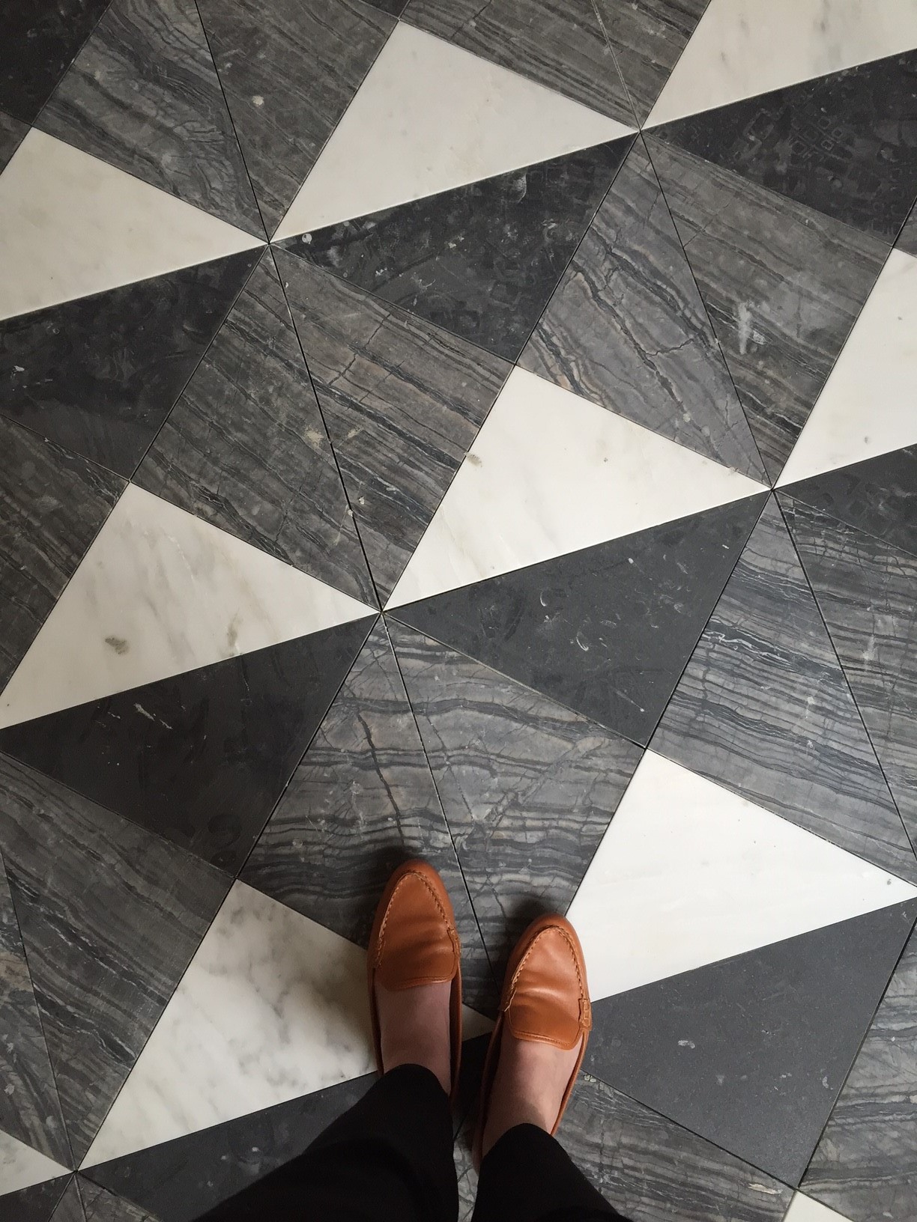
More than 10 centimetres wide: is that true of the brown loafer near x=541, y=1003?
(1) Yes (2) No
2
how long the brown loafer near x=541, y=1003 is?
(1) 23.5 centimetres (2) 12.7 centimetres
1
